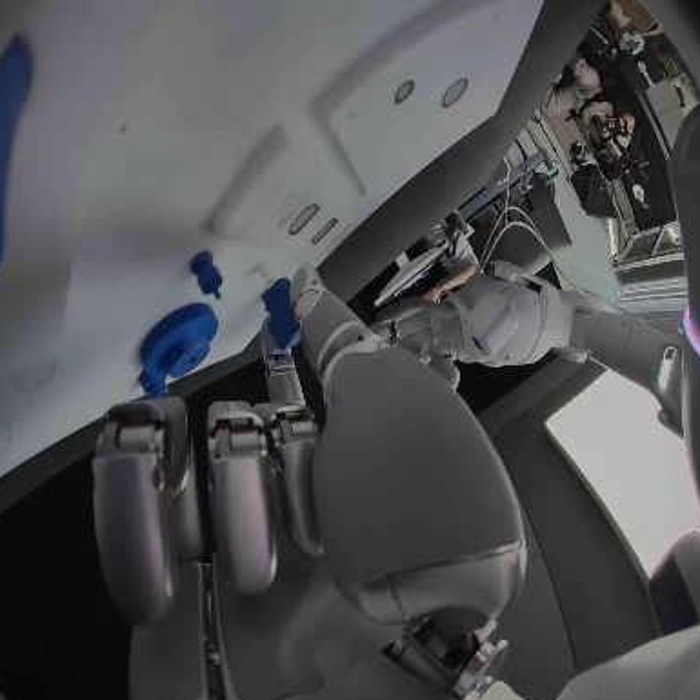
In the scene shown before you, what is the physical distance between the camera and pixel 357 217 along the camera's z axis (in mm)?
219

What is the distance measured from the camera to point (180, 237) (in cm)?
9.4

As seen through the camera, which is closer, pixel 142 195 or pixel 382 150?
pixel 142 195

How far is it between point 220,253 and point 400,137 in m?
0.128

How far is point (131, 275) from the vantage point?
0.083 meters

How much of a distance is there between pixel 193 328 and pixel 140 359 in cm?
4.8

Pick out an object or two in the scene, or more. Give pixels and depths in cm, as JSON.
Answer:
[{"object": "gear", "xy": [180, 337], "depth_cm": 13.5}]

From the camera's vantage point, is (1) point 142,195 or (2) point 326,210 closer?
(1) point 142,195

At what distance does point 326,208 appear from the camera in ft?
0.524

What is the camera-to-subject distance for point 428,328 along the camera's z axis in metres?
0.237

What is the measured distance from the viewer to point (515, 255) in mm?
1081

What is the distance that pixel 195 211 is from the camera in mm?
90

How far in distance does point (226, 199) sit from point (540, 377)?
3.120 meters

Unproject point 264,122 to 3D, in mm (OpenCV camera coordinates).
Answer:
(-33, -75, 80)

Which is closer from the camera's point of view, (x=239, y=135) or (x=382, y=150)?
(x=239, y=135)

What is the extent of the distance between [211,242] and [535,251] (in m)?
1.421

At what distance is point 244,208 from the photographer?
103 millimetres

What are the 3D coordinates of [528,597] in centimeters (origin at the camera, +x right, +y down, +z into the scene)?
(105.4, 109.9, 88.7)
